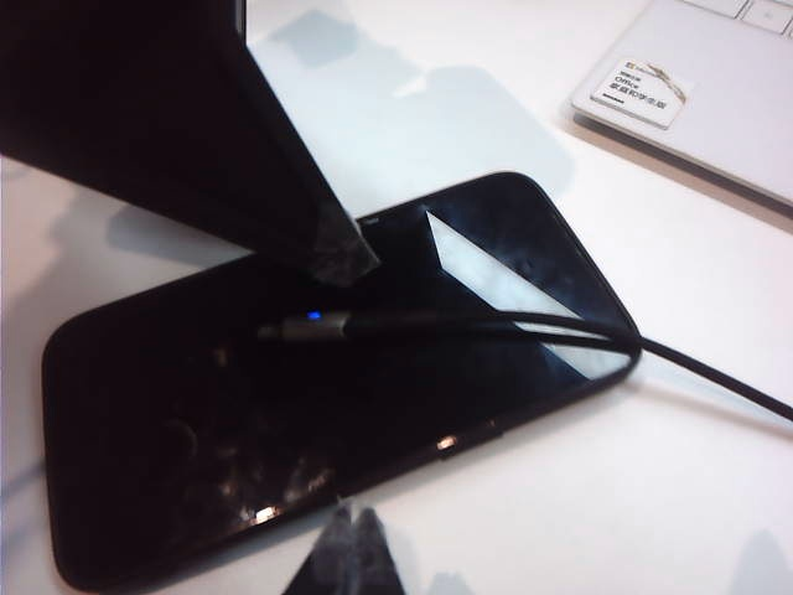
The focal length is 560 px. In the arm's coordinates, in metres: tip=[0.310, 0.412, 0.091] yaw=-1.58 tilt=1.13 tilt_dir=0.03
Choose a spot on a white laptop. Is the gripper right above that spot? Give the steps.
White laptop: at (695, 81)
Spot straight below the gripper: (385, 564)
Offset right in the picture: about 0.114 m
Offset up in the picture: about 0.170 m
Picture right, in the arm's axes = (cos(yaw), sin(yaw)) = (cos(-1.58), sin(-1.58)) = (-0.009, -1.000)
Picture up, in the arm's axes = (-sin(yaw), cos(yaw)) = (1.000, -0.009)
Move = offset right * picture right + offset up * picture up = 0.114 * (-0.009, -1.000) + 0.170 * (1.000, -0.009) = (0.169, -0.116) m
Target = tip + move = (0.310, 0.412) + (0.169, -0.116) = (0.479, 0.296) m
Distance to move = sqrt(0.169^2 + (-0.116)^2) = 0.205 m
Lined up (within 0.02 m)? 0.205 >= 0.02, so no
